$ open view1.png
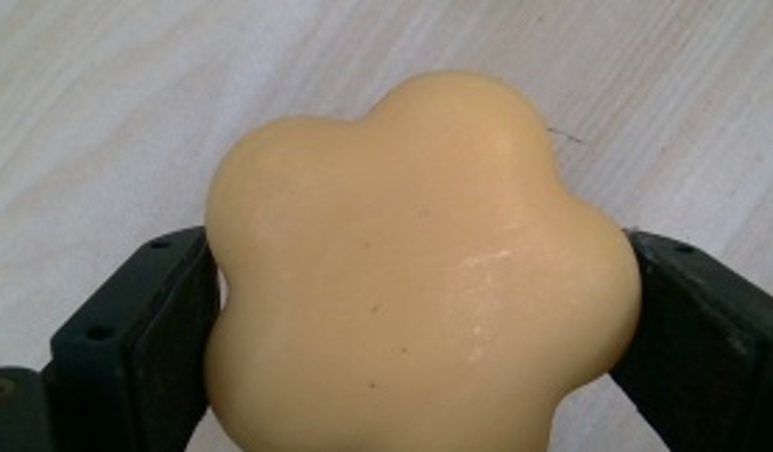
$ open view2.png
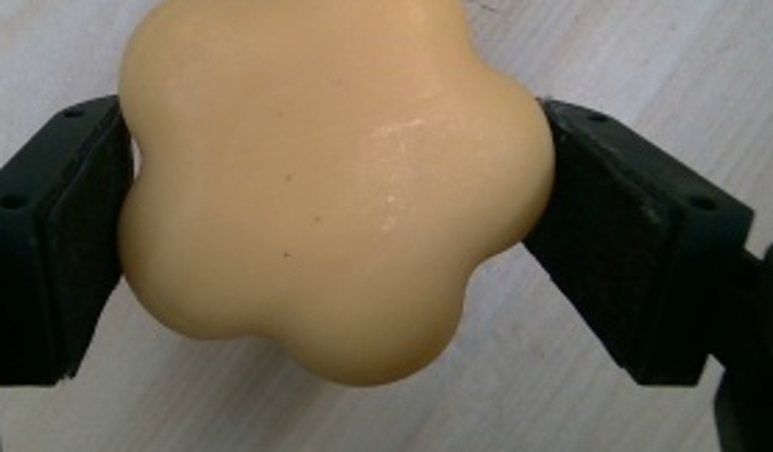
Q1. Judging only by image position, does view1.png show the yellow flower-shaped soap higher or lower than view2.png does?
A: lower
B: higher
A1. A

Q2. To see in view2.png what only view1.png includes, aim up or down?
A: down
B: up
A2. B

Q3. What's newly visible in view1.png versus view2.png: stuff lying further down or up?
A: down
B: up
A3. B

